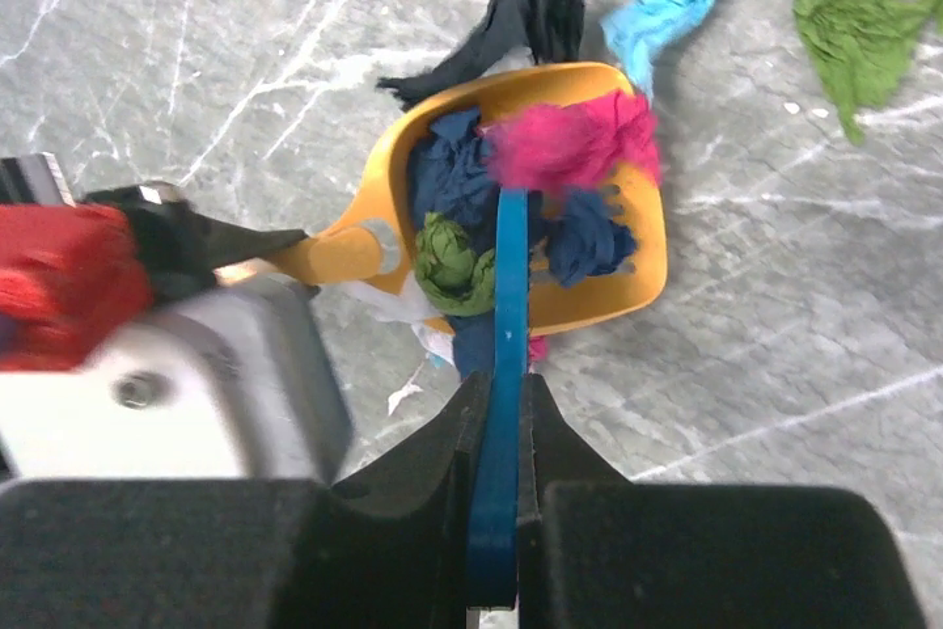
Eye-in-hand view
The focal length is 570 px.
> Distance of the thin blue blade from the gripper fingertips?
about 6.6 cm
